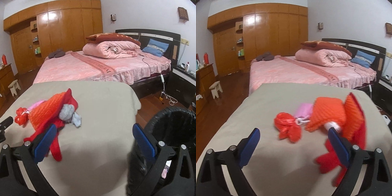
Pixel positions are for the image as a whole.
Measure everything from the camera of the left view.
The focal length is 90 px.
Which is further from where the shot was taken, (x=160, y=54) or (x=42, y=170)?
(x=160, y=54)

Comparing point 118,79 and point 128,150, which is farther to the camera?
point 118,79

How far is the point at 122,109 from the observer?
0.28 m

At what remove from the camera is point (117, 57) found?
1040mm

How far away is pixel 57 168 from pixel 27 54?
3.90 metres

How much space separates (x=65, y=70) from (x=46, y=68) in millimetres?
348

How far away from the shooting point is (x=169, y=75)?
108.5 centimetres

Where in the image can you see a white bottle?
[187, 66]

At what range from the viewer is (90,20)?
240.3cm

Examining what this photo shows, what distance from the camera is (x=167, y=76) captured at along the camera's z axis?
1.10 meters

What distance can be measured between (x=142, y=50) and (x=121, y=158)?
5.863ft

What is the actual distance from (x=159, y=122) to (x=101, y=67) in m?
0.70

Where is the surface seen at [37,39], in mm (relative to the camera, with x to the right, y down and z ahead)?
(-2009, -1994, 2120)

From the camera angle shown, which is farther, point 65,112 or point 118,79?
point 118,79

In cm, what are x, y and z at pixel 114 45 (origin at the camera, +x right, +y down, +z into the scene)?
(20.1, -63.9, 98.7)

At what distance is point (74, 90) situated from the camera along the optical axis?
38.2 cm

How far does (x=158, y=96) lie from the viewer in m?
1.14

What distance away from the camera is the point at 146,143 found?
70mm
